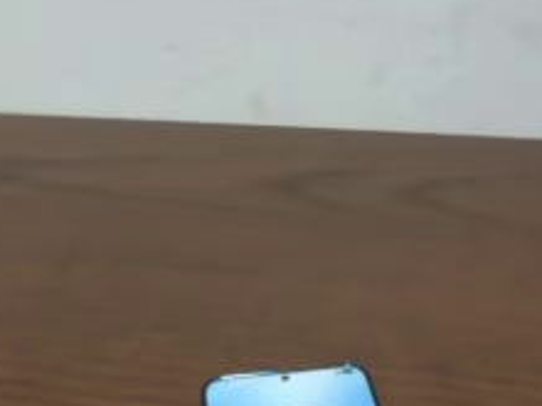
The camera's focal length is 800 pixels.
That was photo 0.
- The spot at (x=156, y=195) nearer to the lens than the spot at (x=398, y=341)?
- no
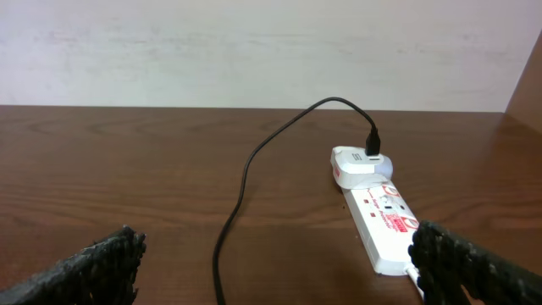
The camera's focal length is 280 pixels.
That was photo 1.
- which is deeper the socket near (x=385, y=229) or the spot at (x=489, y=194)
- the spot at (x=489, y=194)
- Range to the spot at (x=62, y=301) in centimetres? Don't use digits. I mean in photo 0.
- forty-two centimetres
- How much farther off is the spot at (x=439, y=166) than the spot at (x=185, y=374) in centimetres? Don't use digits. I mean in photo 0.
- twenty centimetres
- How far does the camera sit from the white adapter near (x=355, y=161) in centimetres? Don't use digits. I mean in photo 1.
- thirty-three centimetres
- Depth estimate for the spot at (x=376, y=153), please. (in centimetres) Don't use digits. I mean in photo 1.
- thirty-five centimetres
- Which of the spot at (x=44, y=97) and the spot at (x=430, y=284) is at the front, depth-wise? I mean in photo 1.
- the spot at (x=430, y=284)
